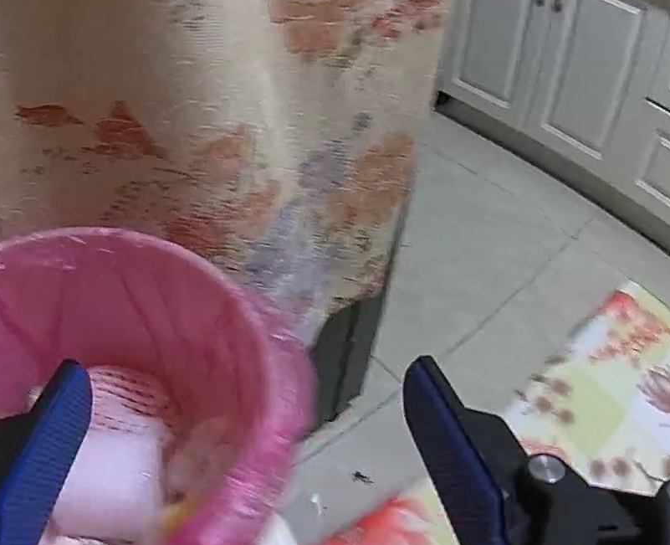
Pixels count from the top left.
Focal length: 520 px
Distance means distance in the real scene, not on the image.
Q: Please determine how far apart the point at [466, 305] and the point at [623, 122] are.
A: Somewhere around 0.8 m.
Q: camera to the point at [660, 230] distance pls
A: 1.4 m.
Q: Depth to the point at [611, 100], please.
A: Looks like 1.4 m.
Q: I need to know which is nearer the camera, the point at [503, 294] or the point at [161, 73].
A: The point at [161, 73], by the look of it.
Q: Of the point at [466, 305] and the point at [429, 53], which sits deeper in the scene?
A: It's the point at [466, 305].
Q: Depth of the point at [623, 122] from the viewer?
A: About 1.4 m.
